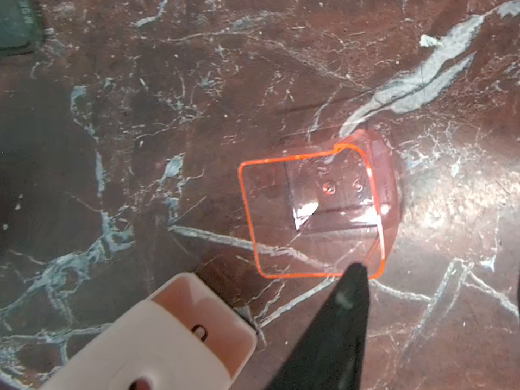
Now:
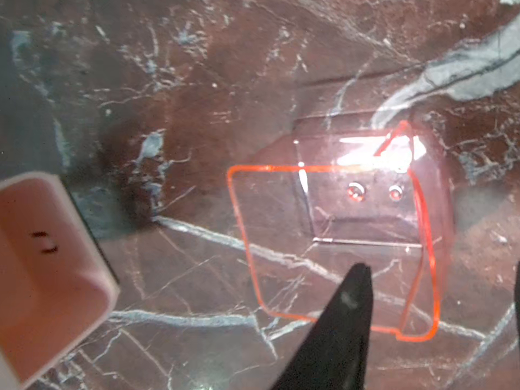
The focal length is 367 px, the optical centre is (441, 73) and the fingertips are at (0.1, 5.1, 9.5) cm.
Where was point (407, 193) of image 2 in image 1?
[366, 184]
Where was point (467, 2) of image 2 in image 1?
[399, 47]
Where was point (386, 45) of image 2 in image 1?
[347, 79]
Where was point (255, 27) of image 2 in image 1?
[257, 72]
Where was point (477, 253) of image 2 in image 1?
[419, 228]
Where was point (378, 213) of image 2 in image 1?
[346, 203]
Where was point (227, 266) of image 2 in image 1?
[227, 263]
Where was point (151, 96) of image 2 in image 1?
[176, 128]
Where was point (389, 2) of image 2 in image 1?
[349, 50]
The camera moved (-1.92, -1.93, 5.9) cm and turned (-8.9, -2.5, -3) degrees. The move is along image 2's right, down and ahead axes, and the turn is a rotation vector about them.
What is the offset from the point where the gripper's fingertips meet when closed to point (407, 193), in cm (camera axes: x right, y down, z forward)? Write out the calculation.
Same point in image 1: (366, 184)
Lens distortion: small
Without the rotation = (366, 184) rotated by (8.9, 2.5, 3) degrees = (381, 120)
Disparity in y = 120 − 193 = -73 px
Pixels from centre = 120 − 73 = 47 px
Depth = (focal length × move down − pixels from centre × move ahead) ÷ disparity = (367 × (-1.93) − 47 × 5.9) ÷ (-73) = (-708.31 − 277.3) ÷ (-73) = -985.61 ÷ (-73) = 13.5 cm
Right of the camera ≈ -1.2 cm
Down from the camera ≈ 4.1 cm
From the fingertips = (right, down, depth) − fingertips = (-1.2, 4.1, 13.5) − (0.1, 5.1, 9.5) = (-1.3, -1.0, 4.0) cm
Between the fingers? no
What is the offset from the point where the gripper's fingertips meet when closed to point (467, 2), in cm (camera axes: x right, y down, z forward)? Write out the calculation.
Same point in image 1: (399, 47)
Lens distortion: small
Without the rotation = (399, 47) rotated by (8.9, 2.5, 3) degrees = (417, -13)
Disparity in x = 417 − 467 = -50 px
Pixels from centre = 417 − 441 = -24 px
Depth = (focal length × move right − pixels from centre × move ahead) ÷ disparity = (367 × (-1.92) − (-24) × 5.9) ÷ (-50) = (-704.64 − (-141.6)) ÷ (-50) = -563.04 ÷ (-50) = 11.3 cm
Right of the camera ≈ 0.8 cm
Down from the camera ≈ -2.0 cm
From the fingertips = (right, down, depth) − fingertips = (0.8, -2.0, 11.3) − (0.1, 5.1, 9.5) = (0.7, -7.1, 1.8) cm
Between the fingers? no
